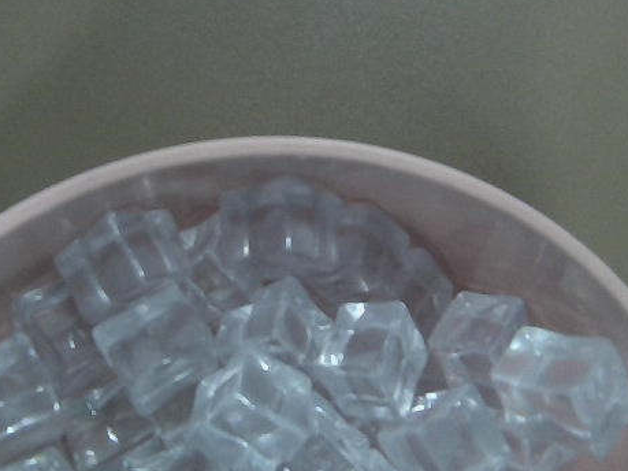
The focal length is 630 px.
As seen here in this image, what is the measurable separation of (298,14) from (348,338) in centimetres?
11.1

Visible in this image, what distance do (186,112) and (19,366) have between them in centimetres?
9.8

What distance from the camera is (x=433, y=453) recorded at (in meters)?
0.17

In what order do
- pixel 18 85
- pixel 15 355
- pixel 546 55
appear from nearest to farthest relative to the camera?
1. pixel 15 355
2. pixel 18 85
3. pixel 546 55

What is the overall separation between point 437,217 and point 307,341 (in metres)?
0.05

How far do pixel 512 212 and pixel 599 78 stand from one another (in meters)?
0.13

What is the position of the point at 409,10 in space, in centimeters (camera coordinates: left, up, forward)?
(-3.2, 7.7, 21.7)

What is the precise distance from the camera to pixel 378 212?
0.517 feet

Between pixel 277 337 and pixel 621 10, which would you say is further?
pixel 621 10

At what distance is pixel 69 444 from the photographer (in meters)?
0.16

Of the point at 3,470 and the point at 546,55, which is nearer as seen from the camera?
the point at 3,470

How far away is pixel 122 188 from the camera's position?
0.12 meters

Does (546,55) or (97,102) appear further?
(546,55)

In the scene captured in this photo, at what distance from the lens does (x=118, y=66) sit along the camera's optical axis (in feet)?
0.67

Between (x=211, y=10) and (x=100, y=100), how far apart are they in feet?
0.16

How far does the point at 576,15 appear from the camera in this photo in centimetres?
22.6

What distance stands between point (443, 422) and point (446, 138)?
0.10 m

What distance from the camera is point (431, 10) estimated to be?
0.22 m

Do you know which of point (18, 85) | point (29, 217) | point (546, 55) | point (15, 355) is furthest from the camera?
point (546, 55)

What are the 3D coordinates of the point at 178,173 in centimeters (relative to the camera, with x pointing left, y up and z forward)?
(2.7, 1.2, 12.5)

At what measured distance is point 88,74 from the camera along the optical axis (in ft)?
0.67

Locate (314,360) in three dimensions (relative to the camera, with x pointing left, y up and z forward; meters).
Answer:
(0.000, -0.032, 0.165)

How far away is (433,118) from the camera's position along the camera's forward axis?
222 mm
